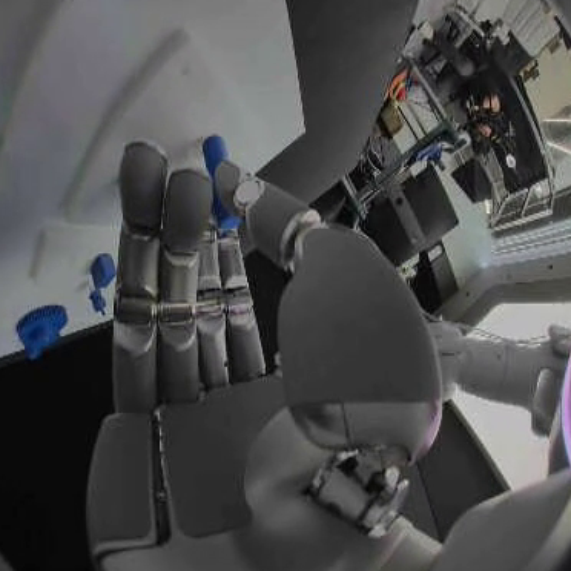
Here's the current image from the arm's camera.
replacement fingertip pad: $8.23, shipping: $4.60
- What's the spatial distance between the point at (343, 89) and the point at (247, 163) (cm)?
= 12.4
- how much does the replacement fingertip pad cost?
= $8.23
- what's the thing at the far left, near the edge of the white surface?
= a small blue ridged piece, kinda like a gear
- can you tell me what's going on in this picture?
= a grey robot hand is reaching over a white surface with a few small blue parts on it, with a cluttered workspace off to the right.
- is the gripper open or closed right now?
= partly open, with the fingers stretched out
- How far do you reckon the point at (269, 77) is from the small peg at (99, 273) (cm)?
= 18.1
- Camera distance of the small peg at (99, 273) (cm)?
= 12.7
